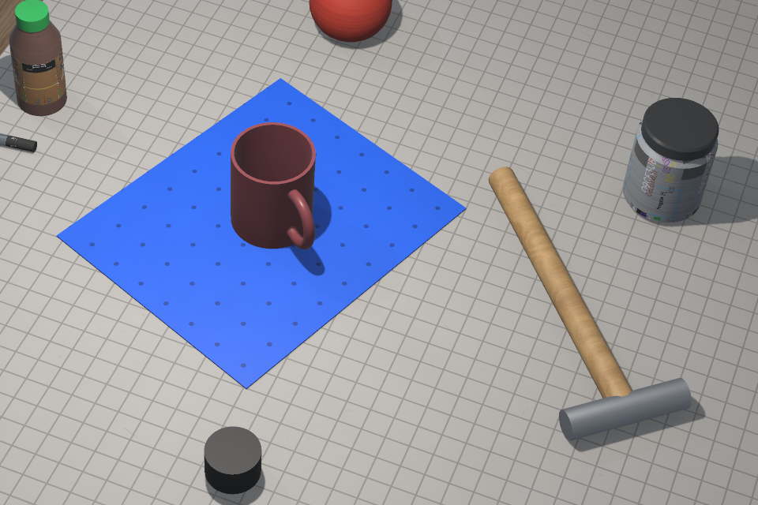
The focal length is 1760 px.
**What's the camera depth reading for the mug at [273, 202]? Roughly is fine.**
About 1.5 m from the camera.

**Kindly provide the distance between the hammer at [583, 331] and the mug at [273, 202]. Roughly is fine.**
I'd say 0.3 m.

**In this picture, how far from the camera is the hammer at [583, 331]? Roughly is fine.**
Around 1.5 m.

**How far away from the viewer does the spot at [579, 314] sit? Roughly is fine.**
1.5 m from the camera.

